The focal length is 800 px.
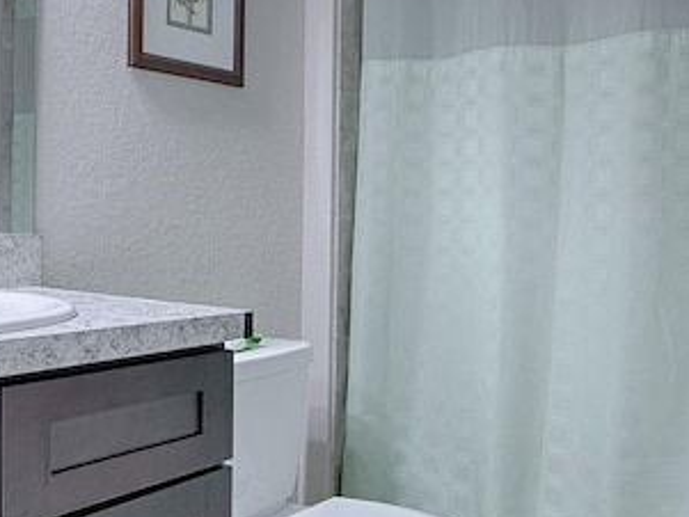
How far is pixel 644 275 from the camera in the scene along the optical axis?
5.88 feet

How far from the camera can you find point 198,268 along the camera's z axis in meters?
1.84

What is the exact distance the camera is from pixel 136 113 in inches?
65.7

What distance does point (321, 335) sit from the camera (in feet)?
7.19

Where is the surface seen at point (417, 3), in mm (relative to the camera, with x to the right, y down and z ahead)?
(191, -680, 2120)

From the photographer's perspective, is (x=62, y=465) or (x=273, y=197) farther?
(x=273, y=197)

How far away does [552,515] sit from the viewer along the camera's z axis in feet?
6.30

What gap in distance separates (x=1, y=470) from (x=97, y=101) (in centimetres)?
93

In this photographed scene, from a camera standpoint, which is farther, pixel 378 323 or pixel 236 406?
pixel 378 323

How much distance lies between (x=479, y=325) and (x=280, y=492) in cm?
66

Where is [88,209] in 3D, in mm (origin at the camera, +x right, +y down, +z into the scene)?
(-518, -100, 1577)

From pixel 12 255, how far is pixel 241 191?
2.15 ft

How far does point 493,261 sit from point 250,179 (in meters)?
0.64

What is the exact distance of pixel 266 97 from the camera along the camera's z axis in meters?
2.03

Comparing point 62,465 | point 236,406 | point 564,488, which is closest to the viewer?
point 62,465

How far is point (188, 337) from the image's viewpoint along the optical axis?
3.37ft

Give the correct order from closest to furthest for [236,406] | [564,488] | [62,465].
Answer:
1. [62,465]
2. [236,406]
3. [564,488]

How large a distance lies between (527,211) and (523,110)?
0.24m

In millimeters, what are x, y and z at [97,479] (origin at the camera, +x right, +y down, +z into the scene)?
(-294, 261, 936)

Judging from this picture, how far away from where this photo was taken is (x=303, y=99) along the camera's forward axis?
216 centimetres

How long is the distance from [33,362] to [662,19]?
59.6 inches

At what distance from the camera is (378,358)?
7.09ft

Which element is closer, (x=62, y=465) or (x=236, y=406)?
(x=62, y=465)
